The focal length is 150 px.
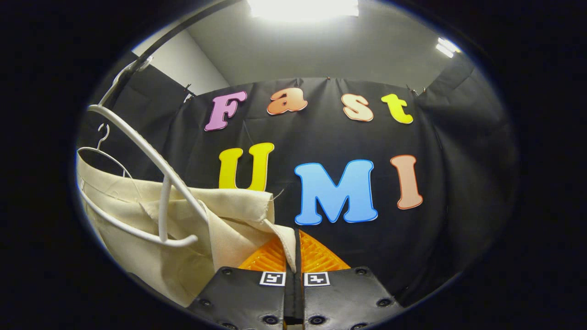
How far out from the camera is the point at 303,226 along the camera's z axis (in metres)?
0.530

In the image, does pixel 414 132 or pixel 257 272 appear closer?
pixel 257 272

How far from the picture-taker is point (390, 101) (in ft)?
2.298

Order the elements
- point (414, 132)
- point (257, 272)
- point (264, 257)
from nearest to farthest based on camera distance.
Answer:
point (257, 272)
point (264, 257)
point (414, 132)

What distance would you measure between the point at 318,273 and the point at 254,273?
0.038 meters

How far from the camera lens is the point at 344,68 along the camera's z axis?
5.537 ft

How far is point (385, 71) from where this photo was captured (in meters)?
1.459

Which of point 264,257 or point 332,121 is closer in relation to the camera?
point 264,257

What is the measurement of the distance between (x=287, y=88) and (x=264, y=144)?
46.6 cm

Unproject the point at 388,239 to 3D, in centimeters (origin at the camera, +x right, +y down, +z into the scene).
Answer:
(40.5, 35.2, 46.9)

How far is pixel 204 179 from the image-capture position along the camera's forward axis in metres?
0.627

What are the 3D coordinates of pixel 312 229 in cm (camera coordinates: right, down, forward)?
(6.8, 26.8, 52.2)

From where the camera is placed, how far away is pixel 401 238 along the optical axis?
18.10 inches

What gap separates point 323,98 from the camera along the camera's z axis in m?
0.738

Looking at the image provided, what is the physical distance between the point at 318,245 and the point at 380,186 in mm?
560

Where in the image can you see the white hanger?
[164,205]

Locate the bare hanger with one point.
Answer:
(97, 148)

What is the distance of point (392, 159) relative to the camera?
0.578 meters

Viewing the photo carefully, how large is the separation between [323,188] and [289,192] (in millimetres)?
141
